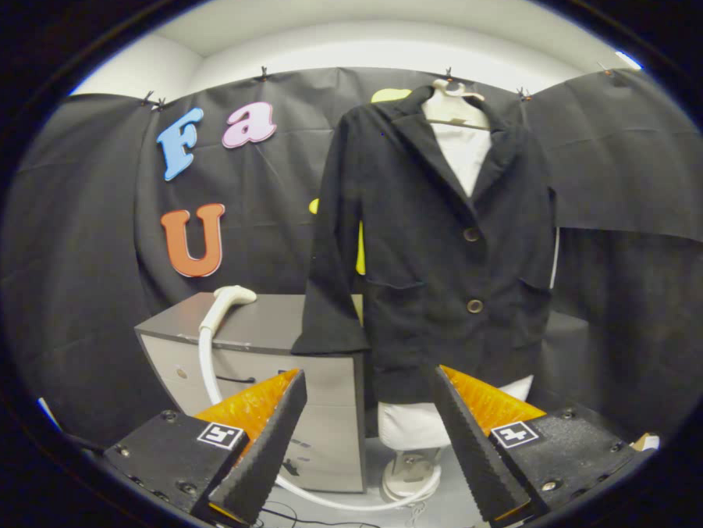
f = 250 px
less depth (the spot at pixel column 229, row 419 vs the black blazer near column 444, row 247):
The spot at pixel column 229, row 419
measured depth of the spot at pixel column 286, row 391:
4.3 in
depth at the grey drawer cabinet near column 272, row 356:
14.3 in
